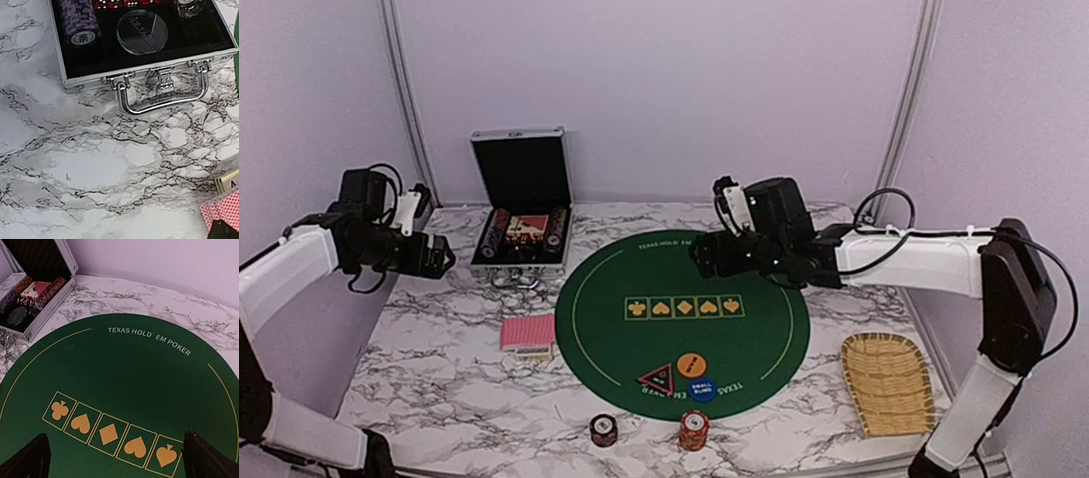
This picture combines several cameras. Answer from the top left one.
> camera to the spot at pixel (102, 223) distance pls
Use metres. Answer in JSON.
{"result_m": 0.250}
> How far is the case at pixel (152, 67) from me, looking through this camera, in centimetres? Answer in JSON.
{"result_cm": 26.4}
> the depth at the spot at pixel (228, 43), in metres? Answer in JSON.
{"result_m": 0.278}
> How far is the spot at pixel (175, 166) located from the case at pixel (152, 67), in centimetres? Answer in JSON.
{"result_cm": 10.6}
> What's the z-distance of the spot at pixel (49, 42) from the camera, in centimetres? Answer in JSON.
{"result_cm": 29.5}
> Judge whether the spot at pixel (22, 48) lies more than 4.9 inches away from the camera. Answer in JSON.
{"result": true}
